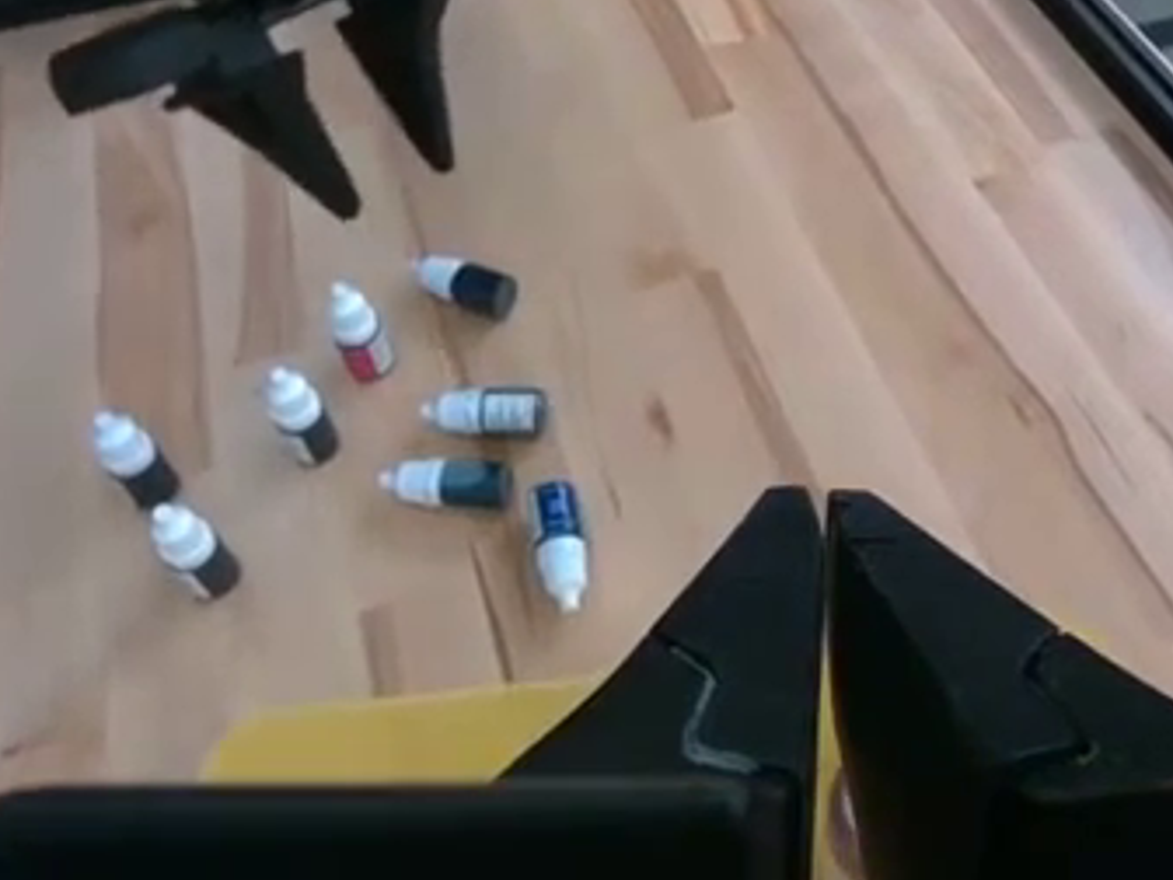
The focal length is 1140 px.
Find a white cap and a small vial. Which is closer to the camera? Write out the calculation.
White cap: pixel (183, 536), depth ≈ 38.5 cm
Small vial: pixel (507, 410), depth ≈ 43.9 cm
Compare the depths: 38.5 < 43.9
Closer to the camera: white cap
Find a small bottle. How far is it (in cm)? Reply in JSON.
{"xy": [291, 399], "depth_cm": 42.0}
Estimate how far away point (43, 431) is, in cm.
45.6
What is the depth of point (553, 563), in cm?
40.1
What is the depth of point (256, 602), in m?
0.409
